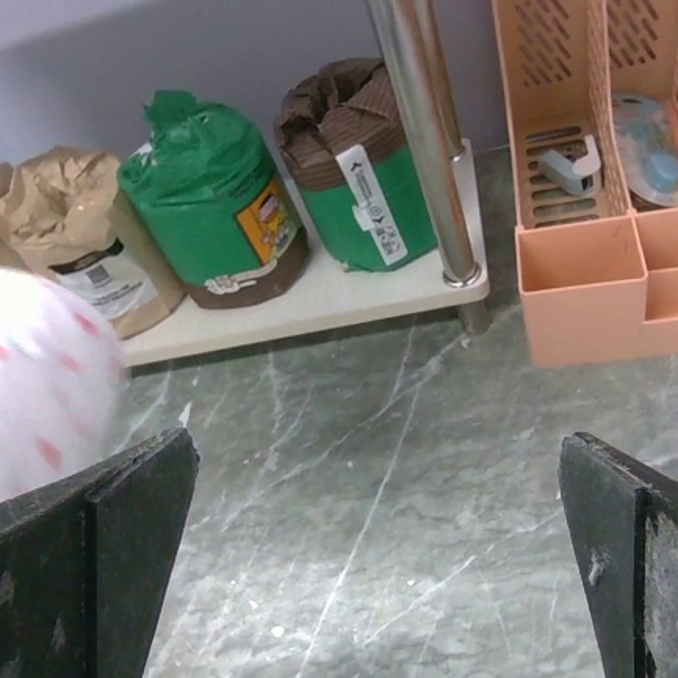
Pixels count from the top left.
Question: Relative to the gripper, how far over to the left or right is the silver shelf post at (428, 140)? In centimetres, please.
Answer: 1.9 cm right.

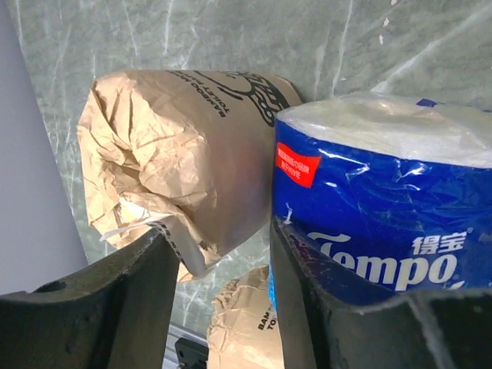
Question: Relative to the gripper, how far over to the left or right is the blue roll at (398, 206)? In centimetres, please.
Answer: 5.4 cm right.

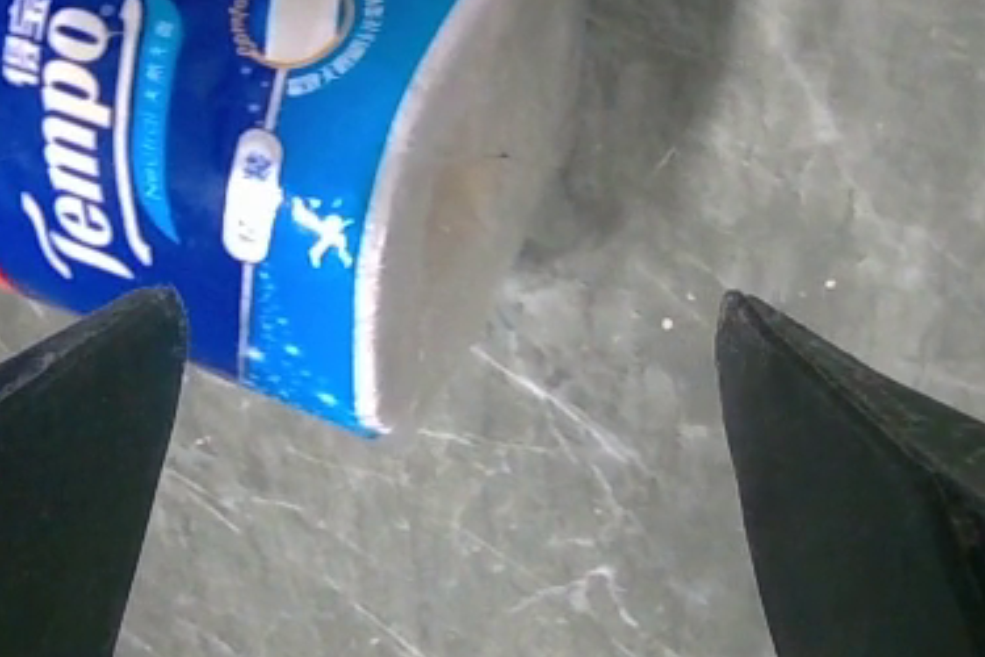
Question: Relative to the gripper, how far over to the left or right is the blue-wrapped roll at (242, 172)? In centimetres, please.
Answer: 4.4 cm left.

